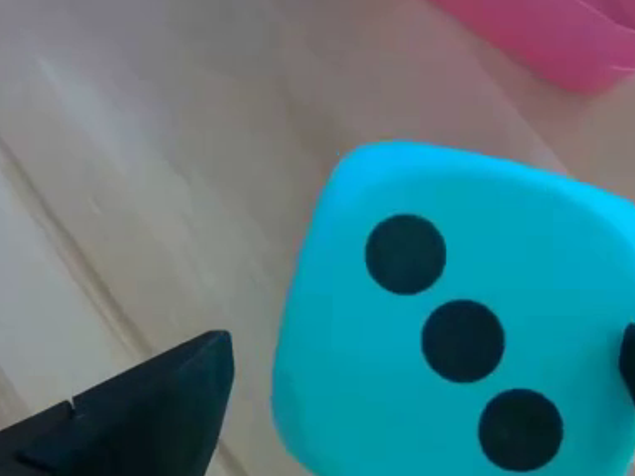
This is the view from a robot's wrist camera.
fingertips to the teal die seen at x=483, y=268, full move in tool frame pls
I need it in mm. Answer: 9 to the right, 15 up, 11 forward
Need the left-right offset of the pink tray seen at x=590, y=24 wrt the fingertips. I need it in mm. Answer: 37 to the right
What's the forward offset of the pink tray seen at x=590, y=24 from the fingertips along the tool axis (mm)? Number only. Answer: 43
